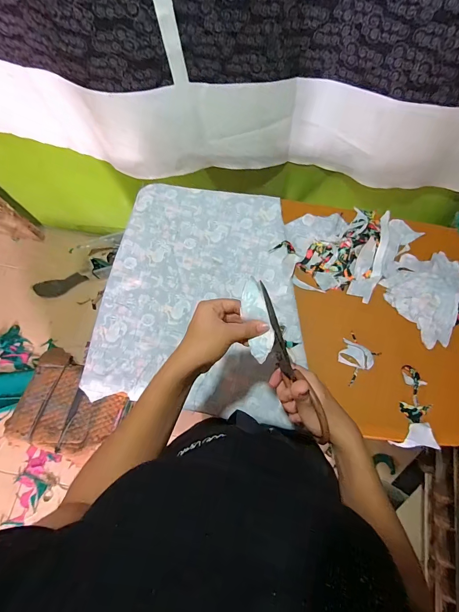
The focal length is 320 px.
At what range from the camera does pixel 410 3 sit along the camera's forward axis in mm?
493

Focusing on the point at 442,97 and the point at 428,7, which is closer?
the point at 428,7

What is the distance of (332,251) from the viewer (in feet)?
2.227

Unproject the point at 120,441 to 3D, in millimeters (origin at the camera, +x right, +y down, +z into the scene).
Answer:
(-118, 150, 354)

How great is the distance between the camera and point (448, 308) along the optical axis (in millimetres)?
612

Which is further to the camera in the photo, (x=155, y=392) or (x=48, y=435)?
(x=48, y=435)

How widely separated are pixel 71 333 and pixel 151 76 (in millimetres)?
1116

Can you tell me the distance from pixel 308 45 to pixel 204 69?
7.84 inches

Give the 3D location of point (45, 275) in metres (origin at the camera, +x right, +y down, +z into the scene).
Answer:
(-0.809, -0.131, 1.506)

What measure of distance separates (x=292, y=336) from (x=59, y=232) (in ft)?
4.392

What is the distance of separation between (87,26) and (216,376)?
0.631 m

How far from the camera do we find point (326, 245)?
0.686 meters

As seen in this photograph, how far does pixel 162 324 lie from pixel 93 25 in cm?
51.6

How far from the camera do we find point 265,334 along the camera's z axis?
384mm

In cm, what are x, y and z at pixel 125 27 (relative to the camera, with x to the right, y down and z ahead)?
(-17.2, -46.8, 58.1)

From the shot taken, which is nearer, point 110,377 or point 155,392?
point 155,392

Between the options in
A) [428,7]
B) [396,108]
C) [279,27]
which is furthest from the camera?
[396,108]

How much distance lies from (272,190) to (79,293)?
973 millimetres

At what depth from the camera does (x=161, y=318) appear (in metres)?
0.654

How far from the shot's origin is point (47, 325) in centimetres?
143.7

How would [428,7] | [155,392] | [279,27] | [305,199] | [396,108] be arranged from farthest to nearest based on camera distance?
1. [305,199]
2. [396,108]
3. [279,27]
4. [428,7]
5. [155,392]

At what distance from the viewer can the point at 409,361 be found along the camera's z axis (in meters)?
0.605

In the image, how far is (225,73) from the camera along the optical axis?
64.7 centimetres
